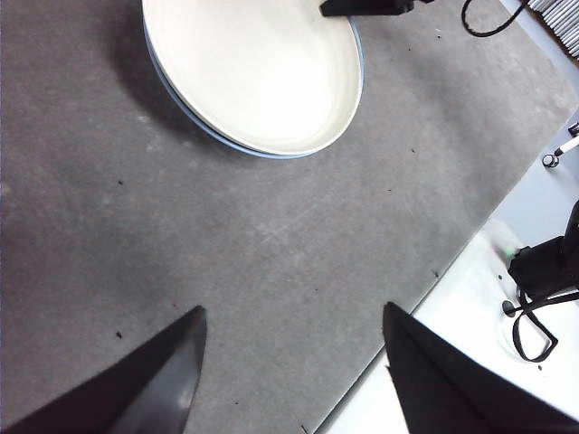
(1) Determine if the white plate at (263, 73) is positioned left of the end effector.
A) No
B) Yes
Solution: B
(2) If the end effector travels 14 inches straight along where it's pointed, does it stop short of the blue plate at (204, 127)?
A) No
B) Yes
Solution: A
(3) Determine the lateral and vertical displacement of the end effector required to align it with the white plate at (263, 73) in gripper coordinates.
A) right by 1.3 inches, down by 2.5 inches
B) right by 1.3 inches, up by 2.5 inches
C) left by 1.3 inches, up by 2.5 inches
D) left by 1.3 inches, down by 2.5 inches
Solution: C
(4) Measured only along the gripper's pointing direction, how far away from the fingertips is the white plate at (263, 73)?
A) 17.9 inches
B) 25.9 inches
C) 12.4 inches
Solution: C
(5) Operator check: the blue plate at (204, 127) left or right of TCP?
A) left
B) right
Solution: A
